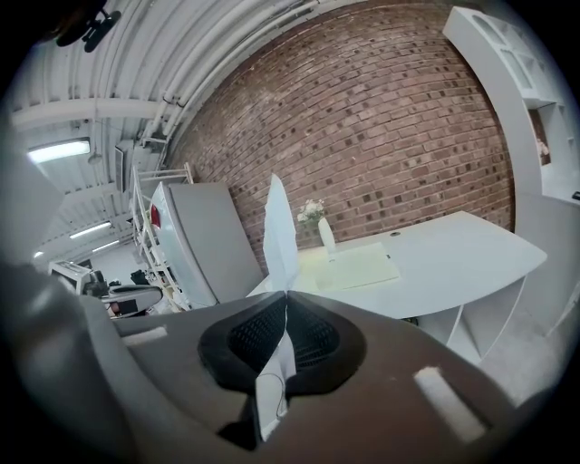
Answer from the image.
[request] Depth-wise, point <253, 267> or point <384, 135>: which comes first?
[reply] Point <384, 135>
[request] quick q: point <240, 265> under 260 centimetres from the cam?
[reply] Yes
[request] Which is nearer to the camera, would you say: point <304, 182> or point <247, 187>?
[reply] Point <304, 182>
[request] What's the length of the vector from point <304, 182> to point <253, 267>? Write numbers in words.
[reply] Eighty-two centimetres
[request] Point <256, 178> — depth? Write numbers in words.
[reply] One hundred five centimetres
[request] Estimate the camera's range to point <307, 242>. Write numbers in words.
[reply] One hundred one centimetres
